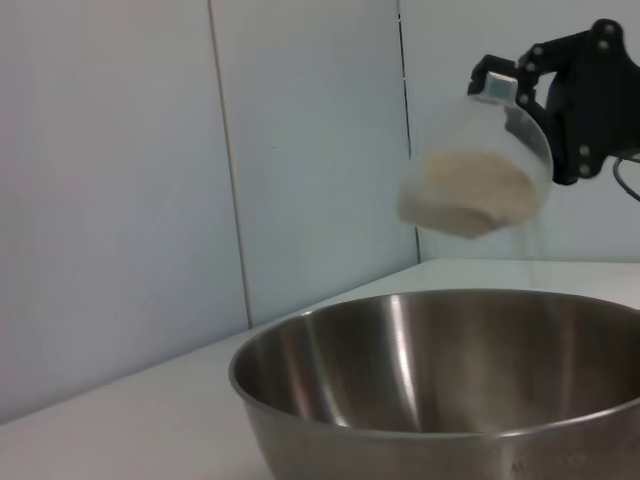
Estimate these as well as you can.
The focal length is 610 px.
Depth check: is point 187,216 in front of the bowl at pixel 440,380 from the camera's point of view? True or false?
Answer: false
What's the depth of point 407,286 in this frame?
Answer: 810 millimetres
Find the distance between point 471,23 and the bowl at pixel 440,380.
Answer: 629 millimetres
